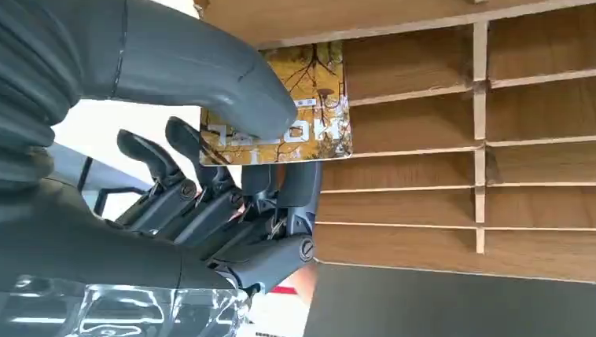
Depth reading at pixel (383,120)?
163 mm.
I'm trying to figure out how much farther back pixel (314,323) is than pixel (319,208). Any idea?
69 mm.
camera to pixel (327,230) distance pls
229 mm.
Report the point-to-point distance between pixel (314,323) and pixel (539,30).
247 mm.
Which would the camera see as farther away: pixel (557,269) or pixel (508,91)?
Pixel (557,269).
